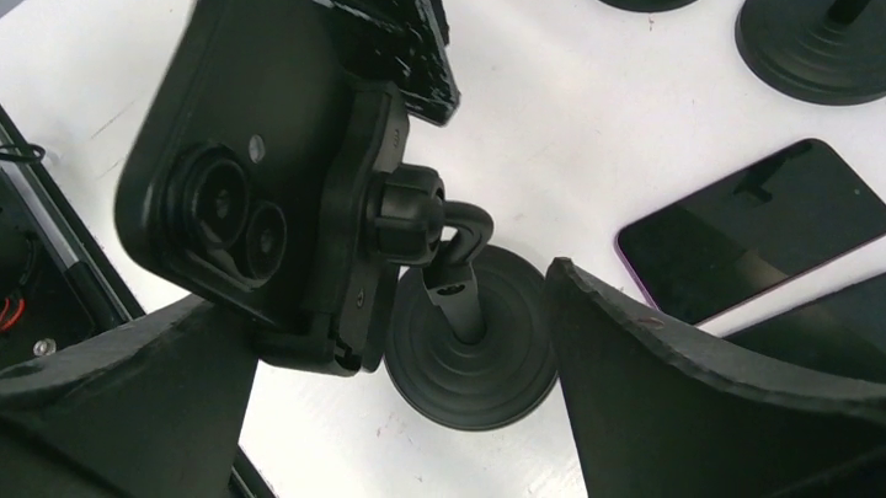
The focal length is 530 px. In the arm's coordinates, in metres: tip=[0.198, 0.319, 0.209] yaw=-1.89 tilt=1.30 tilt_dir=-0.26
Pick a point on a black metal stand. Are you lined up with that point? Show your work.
Black metal stand: pixel (836, 21)
Where the gripper would land, going straight down: (409, 270)
Offset right in the image ~ 0.249 m
Offset up in the image ~ 0.211 m
Image right, in the arm's axes = (cos(yaw), sin(yaw)) = (cos(-1.89), sin(-1.89)) = (-0.314, -0.949)
Image up, in the arm's axes = (-sin(yaw), cos(yaw)) = (0.949, -0.314)
Move = offset right * image right + offset up * image up = 0.249 * (-0.314, -0.949) + 0.211 * (0.949, -0.314) = (0.122, -0.303) m
Target = tip + move = (0.198, 0.319) + (0.122, -0.303) = (0.320, 0.016) m
Distance to move = sqrt(0.122**2 + (-0.303)**2) = 0.327 m
Lined up (within 0.02 m)? 0.327 >= 0.02, so no
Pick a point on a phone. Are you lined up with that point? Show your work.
Phone: pixel (791, 212)
Where the gripper would land, going straight down: (409, 270)
Offset right in the image ~ 0.194 m
Offset up in the image ~ 0.083 m
Image right, in the arm's axes = (cos(yaw), sin(yaw)) = (cos(-1.89), sin(-1.89)) = (-0.314, -0.949)
Image up, in the arm's axes = (-sin(yaw), cos(yaw)) = (0.949, -0.314)
Move = offset right * image right + offset up * image up = 0.194 * (-0.314, -0.949) + 0.083 * (0.949, -0.314) = (0.018, -0.210) m
Target = tip + move = (0.198, 0.319) + (0.018, -0.210) = (0.216, 0.109) m
Distance to move = sqrt(0.018**2 + (-0.210)**2) = 0.211 m
Lined up (within 0.02 m)? 0.211 >= 0.02, so no
